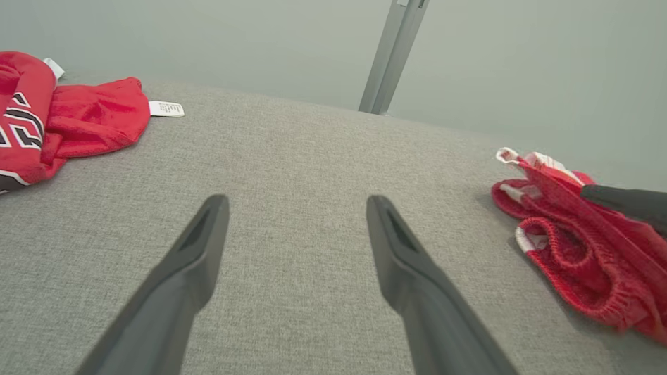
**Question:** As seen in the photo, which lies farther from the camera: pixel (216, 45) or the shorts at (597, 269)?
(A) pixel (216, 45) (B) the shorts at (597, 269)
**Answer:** A

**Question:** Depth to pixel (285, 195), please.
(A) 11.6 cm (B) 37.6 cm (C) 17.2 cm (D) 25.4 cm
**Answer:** D

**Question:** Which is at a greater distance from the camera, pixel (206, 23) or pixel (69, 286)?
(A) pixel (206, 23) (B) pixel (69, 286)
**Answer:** A

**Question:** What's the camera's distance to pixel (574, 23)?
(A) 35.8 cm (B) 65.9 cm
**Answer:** B

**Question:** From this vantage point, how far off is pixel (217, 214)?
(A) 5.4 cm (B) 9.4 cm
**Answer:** B

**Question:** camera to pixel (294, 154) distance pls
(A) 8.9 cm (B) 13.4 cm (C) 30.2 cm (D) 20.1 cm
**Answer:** C

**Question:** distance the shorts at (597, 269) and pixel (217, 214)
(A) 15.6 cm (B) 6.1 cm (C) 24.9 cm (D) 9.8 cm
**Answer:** C

